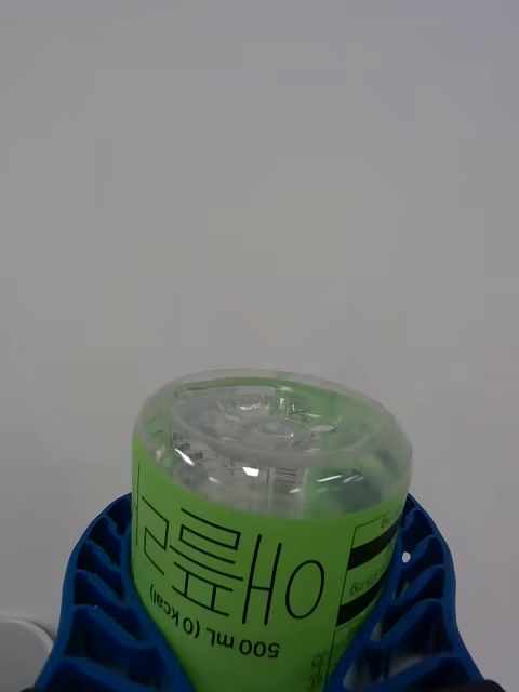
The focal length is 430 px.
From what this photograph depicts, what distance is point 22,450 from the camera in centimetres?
36.7

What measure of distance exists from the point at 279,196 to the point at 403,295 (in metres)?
0.119

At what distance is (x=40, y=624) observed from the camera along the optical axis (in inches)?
16.02

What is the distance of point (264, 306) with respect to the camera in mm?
334

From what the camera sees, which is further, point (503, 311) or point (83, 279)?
point (83, 279)

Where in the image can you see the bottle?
(266, 519)

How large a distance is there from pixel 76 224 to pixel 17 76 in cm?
12.4

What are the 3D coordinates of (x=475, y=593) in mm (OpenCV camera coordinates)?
(164, 182, 312)

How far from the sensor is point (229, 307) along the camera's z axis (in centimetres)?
33.9

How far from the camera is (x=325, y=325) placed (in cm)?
32.5

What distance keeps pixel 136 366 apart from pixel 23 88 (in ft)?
0.783

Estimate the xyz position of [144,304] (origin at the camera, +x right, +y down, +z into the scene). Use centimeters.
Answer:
(-9.1, -3.7, 34.9)

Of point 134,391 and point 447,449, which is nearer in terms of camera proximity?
point 447,449

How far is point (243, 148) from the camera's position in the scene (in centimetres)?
32.1

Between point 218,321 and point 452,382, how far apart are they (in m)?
0.180

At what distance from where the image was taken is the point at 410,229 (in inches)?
12.12

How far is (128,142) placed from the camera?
0.330 m
